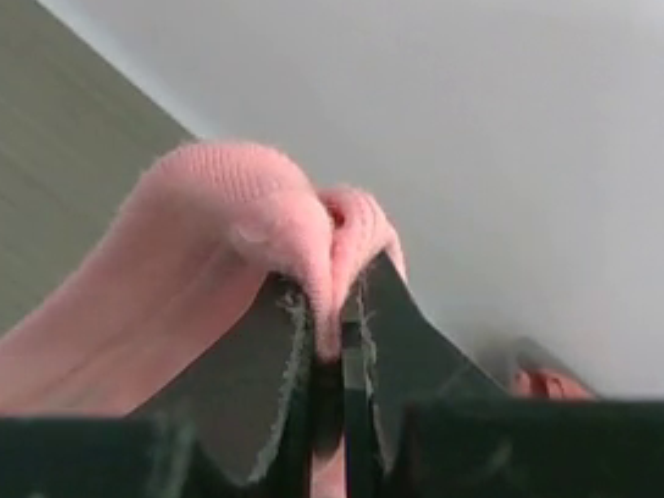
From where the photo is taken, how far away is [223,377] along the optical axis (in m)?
0.09

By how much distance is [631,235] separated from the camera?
91.8 centimetres

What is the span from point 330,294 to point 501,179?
0.79 metres

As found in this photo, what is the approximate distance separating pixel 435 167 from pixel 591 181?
0.14 m

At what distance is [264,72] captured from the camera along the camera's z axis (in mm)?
840

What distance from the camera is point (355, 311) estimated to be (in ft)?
0.37

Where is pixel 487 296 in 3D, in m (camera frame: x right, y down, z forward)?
(0.163, 0.048, 1.018)

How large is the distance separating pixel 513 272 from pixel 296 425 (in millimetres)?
919

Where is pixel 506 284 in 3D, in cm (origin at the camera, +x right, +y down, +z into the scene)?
(18.1, 3.5, 100.0)

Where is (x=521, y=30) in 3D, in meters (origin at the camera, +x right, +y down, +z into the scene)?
(0.154, -0.178, 0.765)

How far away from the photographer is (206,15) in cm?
80.4

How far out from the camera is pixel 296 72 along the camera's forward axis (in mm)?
834

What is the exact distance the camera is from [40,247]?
71.5cm

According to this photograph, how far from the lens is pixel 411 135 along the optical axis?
867mm

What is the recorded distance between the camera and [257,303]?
116 mm
